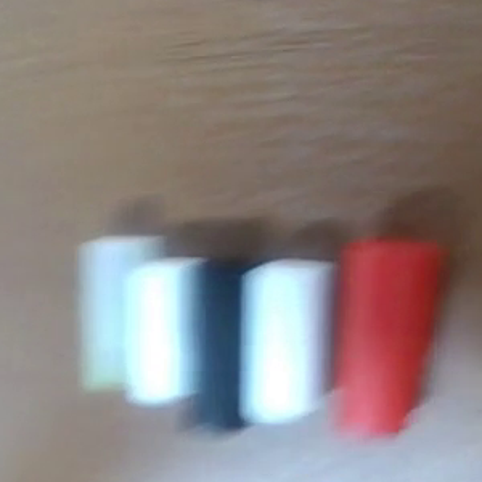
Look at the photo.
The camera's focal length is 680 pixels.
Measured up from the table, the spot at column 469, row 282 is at 0 mm.
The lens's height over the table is 140 mm.
